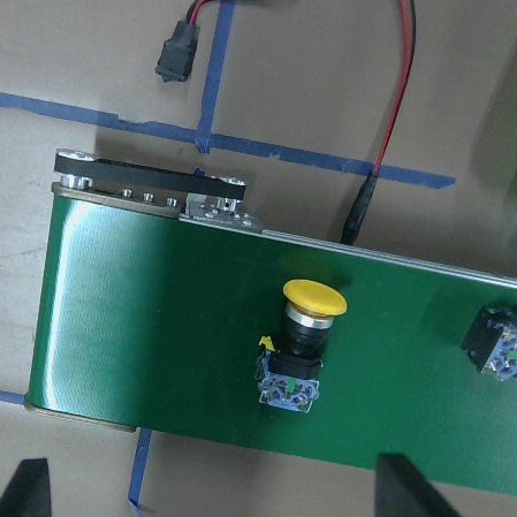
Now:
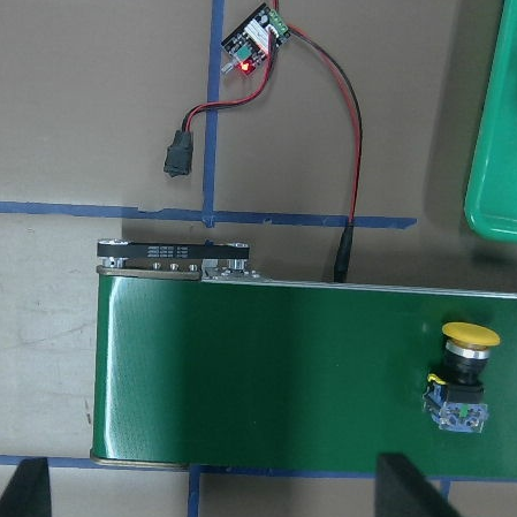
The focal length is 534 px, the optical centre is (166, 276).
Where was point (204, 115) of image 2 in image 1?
[217, 5]
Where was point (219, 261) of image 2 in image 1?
[207, 198]
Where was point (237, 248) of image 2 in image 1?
[231, 184]
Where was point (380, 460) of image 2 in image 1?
on the gripper
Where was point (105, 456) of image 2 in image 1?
[41, 405]
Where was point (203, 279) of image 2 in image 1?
[181, 217]
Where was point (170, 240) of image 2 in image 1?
[151, 162]
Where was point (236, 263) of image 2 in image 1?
[227, 203]
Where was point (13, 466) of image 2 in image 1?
out of view
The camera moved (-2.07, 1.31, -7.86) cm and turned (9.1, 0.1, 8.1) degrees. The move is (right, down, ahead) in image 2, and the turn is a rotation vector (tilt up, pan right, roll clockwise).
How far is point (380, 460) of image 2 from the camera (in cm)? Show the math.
Same point in image 1: it moves with the camera, so can't triangulate
Depth by eye ≈ 14.2 cm
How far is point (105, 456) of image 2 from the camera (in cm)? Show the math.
Same point in image 1: (41, 405)
Lens distortion: small
Corrected for the turn = (41, 405) rotated by (-9.1, -0.1, -8.1) degrees = (60, 517)
Disparity in y = 517 - 456 = 61 px
Pixels from centre = 517 - 276 = 241 px
Depth = (focal length * move down - pixels from centre * move ahead) / disparity = (534 * 1.31 - 241 * (-7.86)) / 61 = (699.54 - (-1894.26)) / 61 = 2593.8 / 61 = 42.5 cm
